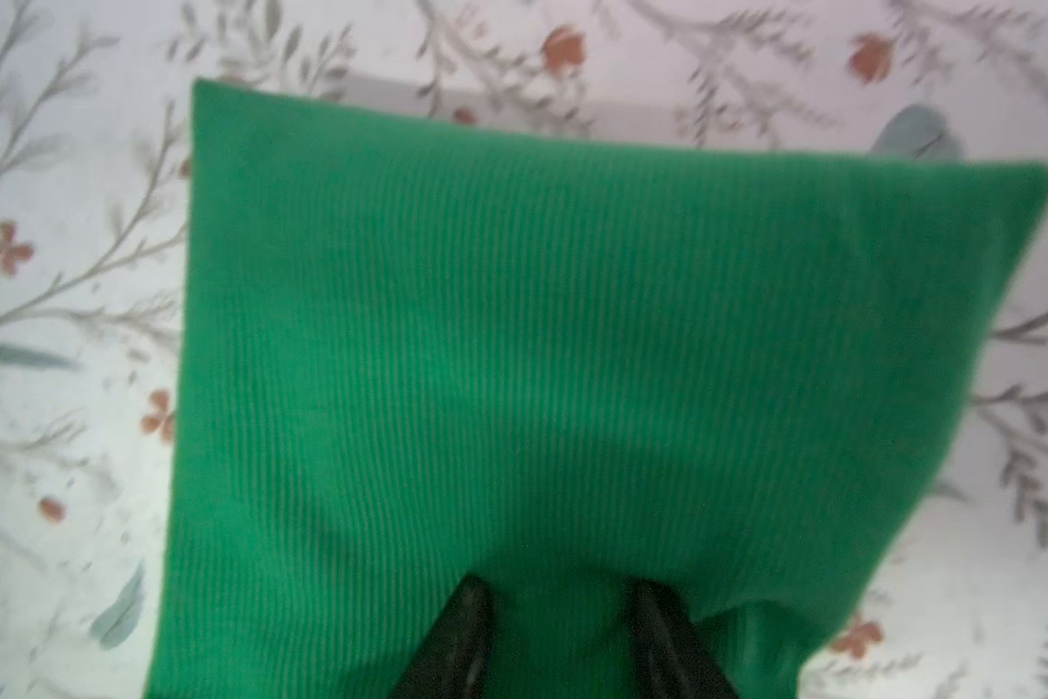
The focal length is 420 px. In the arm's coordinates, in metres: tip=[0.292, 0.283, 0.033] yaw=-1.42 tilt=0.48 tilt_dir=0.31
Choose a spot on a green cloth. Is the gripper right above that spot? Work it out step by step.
Green cloth: at (556, 418)
Spot straight below the gripper: (558, 601)
Offset right in the image ≈ 0.000 m
Offset up in the image ≈ 0.040 m
Image right, in the arm's axes = (cos(yaw), sin(yaw)) = (cos(-1.42), sin(-1.42)) = (0.150, -0.989)
Image up, in the arm's axes = (-sin(yaw), cos(yaw)) = (0.989, 0.150)
Move = offset right · image right + offset up · image up = 0.000 · (0.150, -0.989) + 0.040 · (0.989, 0.150) = (0.040, 0.006) m
Goal = tip + move = (0.292, 0.283) + (0.040, 0.006) = (0.332, 0.289) m
Length of the move = √(0.040² + 0.006²) = 0.040 m
Lined up (within 0.02 m)? 0.040 ≥ 0.02, so no
